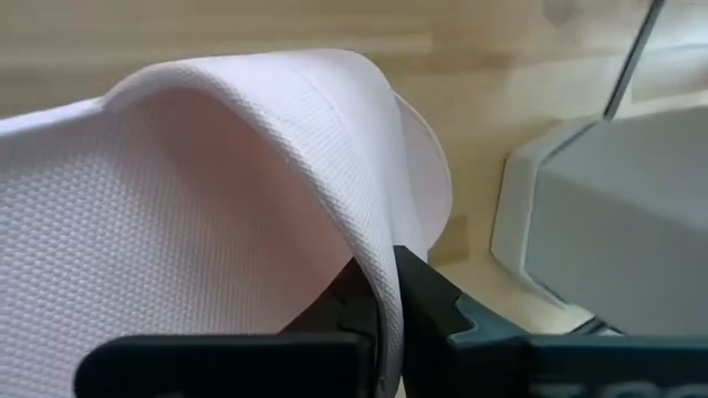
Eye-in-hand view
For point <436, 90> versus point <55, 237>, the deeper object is point <436, 90>.
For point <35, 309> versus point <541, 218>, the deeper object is point <541, 218>.
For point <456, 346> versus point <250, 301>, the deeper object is point <250, 301>.
